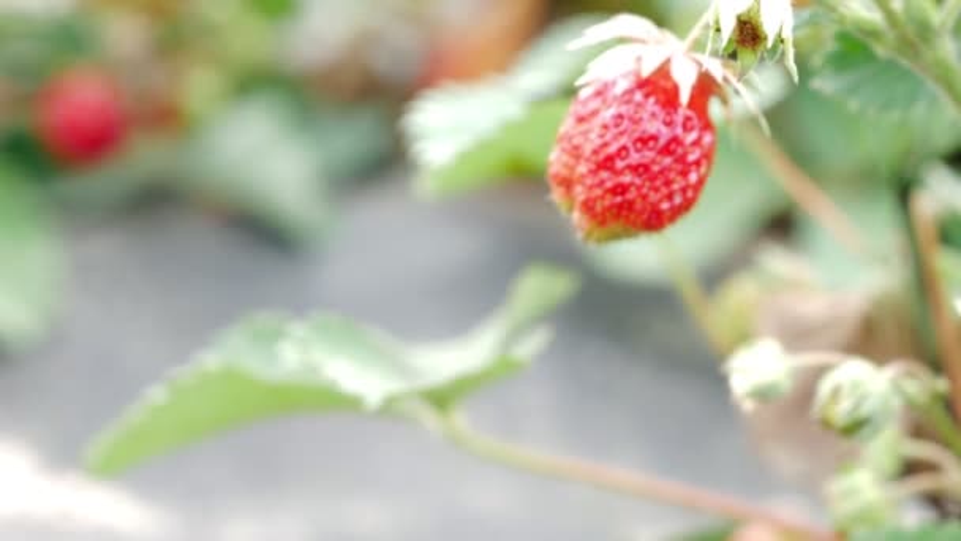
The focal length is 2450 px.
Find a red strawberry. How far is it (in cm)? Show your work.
Location: (633, 154)
Endpoints: (574, 225), (702, 71)
Apparent size = sqrt((702 - 574)^2 + (225 - 71)^2) = 200 px
Real size ≈ 2.8 cm
Distance = focal length * real size / apparent size = 2450 * 2.8 / 200 = 34.3 cm
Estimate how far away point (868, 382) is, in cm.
36.3
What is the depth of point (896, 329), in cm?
45.9
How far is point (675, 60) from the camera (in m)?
0.34
